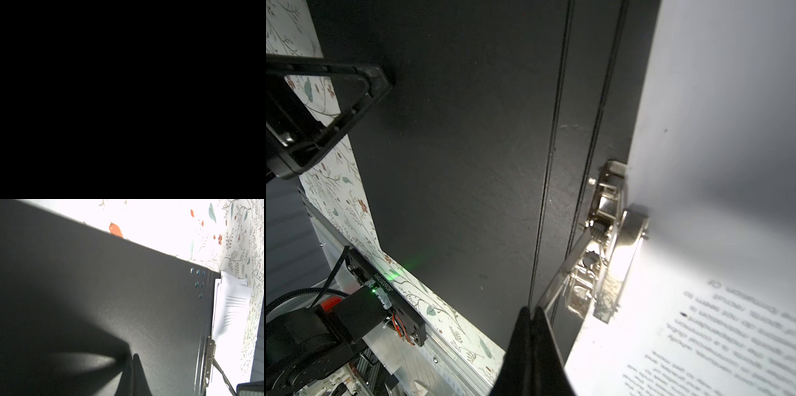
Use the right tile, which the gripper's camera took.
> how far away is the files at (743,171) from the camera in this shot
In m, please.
0.075 m
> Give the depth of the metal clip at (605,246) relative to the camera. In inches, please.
4.3 in
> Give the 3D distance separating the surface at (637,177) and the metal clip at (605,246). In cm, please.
3.6 cm
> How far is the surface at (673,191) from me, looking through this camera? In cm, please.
8.8 cm
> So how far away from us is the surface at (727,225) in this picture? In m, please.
0.083 m
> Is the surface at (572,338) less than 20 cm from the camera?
yes
